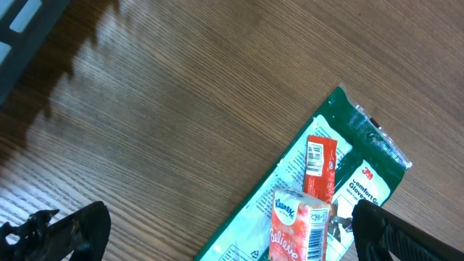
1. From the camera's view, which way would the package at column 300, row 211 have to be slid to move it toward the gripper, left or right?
Left.
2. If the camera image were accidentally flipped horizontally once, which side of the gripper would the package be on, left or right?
Left.
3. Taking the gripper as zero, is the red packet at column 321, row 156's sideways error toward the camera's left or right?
Right.
